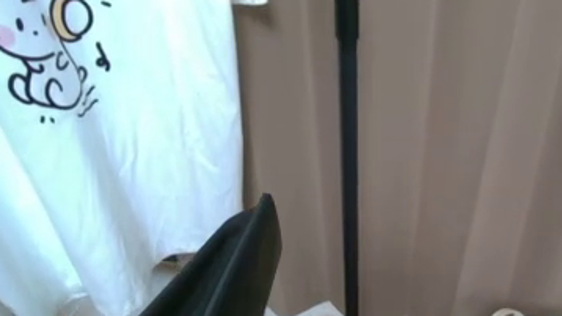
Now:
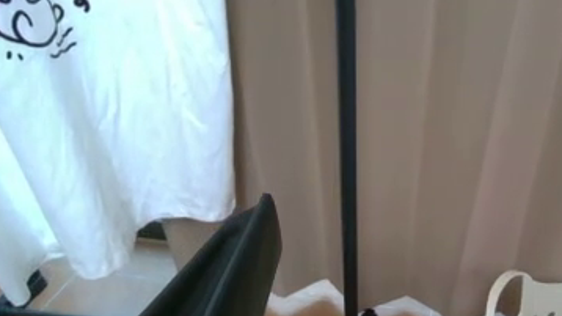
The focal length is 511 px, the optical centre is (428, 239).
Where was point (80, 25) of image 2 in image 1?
[102, 83]
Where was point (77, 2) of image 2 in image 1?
[99, 62]
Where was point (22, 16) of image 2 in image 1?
[54, 83]
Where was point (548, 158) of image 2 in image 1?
[541, 195]
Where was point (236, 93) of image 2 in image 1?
[245, 134]
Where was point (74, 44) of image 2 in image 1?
[96, 101]
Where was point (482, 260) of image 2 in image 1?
[478, 287]
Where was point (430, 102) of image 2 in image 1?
[430, 143]
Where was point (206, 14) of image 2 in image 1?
[220, 71]
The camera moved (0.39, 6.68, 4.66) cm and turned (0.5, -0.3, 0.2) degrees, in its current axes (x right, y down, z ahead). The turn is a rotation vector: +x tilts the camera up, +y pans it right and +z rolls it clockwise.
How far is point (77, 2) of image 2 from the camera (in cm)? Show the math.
In image 1: (99, 62)
Lens distortion: too large to triangulate
Depth by eye: about 60.3 cm
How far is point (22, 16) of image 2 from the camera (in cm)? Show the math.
In image 1: (54, 83)
Lens distortion: too large to triangulate
Depth by eye: about 54.5 cm
